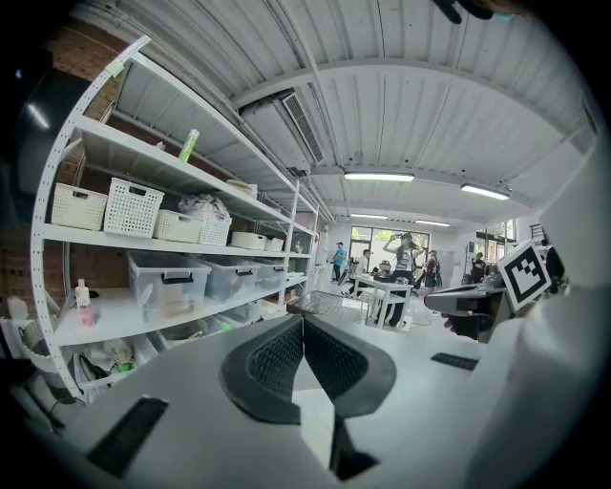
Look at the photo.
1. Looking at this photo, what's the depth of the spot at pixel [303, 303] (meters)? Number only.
1.156
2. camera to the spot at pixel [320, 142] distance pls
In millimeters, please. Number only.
2099
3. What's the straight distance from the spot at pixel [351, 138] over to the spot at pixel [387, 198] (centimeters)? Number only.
236.7
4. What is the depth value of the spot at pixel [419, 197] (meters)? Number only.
3.023
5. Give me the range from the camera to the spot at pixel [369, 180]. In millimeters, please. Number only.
2917
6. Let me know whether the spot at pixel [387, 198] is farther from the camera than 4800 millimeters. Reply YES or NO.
NO
